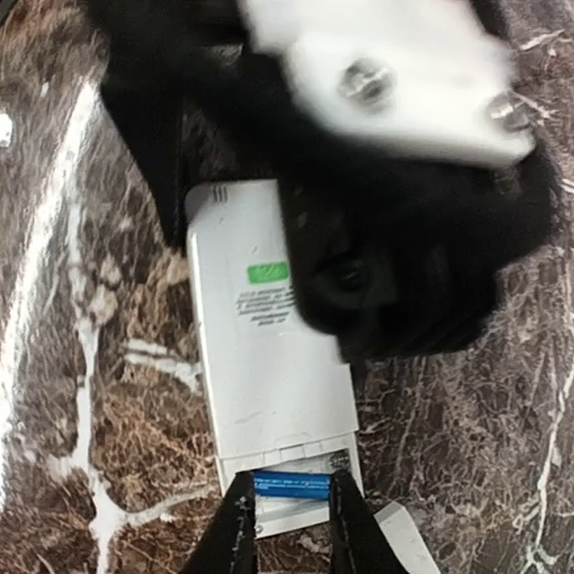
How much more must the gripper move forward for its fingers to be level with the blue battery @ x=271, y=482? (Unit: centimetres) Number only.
3.8
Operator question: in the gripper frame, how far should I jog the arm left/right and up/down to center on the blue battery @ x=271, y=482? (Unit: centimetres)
left: 0.7, down: 5.0
